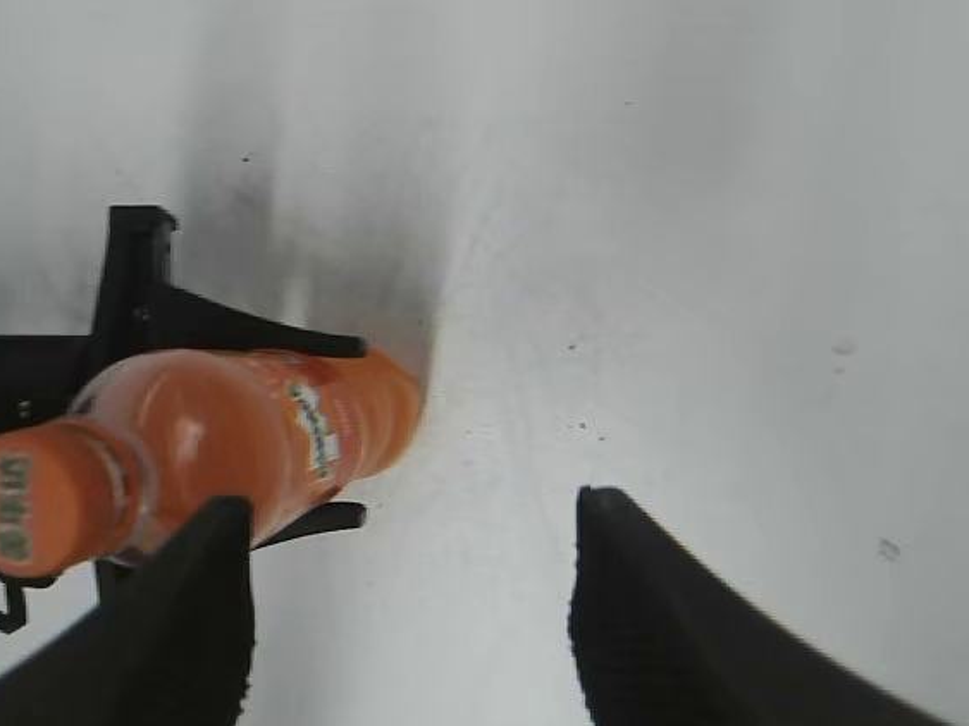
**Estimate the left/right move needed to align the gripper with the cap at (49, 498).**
2.7in left

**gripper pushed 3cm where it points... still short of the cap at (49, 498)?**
yes

